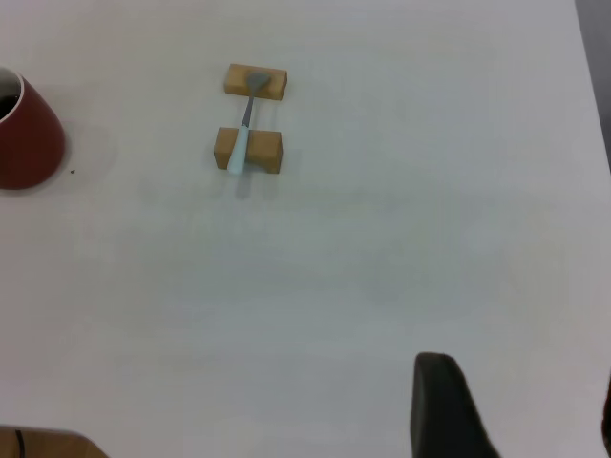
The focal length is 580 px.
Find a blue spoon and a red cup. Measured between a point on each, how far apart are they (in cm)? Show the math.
Blue spoon: at (241, 138), depth ≈ 54.5 cm
Red cup: at (24, 134), depth ≈ 51.8 cm
Difference in the image plane ≈ 18.8 cm
Depth difference = 54.5 − 51.8 = 2.7 cm
Distance = √(difference in the image plane² + depth difference²) = √(18.8² + 2.7²) = 19.0 cm
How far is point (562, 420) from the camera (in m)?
0.45
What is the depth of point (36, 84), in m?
0.62
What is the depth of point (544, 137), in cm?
57.3
